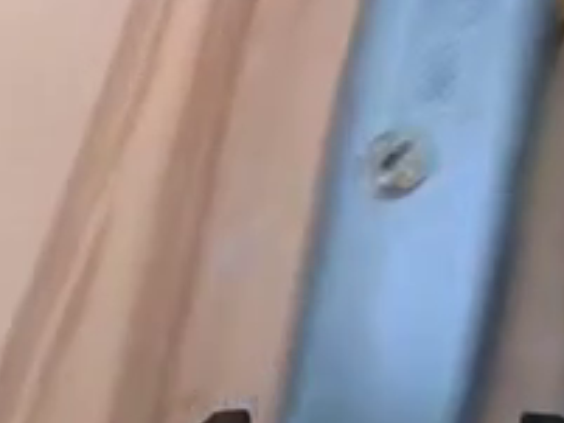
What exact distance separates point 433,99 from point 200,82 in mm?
60

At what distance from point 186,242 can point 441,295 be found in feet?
0.204

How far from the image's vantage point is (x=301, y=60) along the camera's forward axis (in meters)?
0.158

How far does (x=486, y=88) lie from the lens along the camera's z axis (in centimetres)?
11.2

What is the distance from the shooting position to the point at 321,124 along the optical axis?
0.501ft

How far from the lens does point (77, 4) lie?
0.172 meters

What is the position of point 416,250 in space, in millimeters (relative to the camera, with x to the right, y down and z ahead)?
(15, 4, 100)

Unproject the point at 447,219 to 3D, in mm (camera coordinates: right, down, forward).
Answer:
(18, 1, 102)

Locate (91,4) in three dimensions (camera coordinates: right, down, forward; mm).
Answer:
(-35, -38, 172)

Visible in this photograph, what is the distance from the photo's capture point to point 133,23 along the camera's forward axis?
0.551ft

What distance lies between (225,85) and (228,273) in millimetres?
34

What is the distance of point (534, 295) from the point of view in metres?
0.135

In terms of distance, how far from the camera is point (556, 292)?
13.4 cm

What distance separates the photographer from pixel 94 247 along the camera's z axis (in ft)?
0.500

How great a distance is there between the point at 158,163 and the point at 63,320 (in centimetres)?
3.1

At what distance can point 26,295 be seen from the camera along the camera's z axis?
152 millimetres
